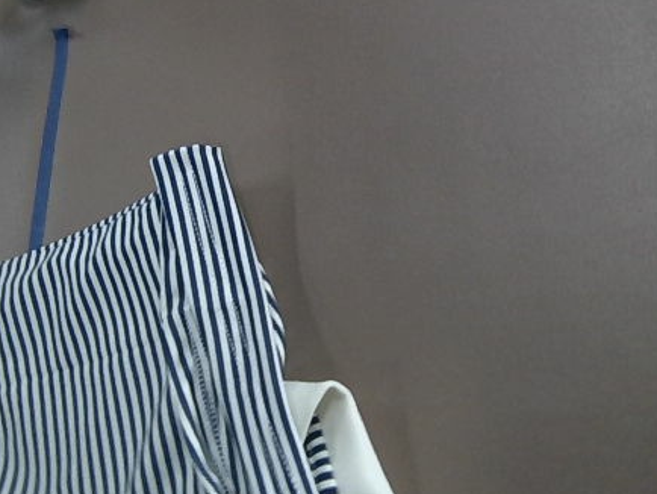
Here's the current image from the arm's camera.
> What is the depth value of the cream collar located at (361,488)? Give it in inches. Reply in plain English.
11.4 inches.
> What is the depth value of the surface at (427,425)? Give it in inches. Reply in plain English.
11.9 inches.
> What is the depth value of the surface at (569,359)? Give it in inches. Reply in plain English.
11.4 inches.
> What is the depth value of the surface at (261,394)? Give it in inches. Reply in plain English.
12.1 inches.
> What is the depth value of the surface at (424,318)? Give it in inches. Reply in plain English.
12.5 inches.
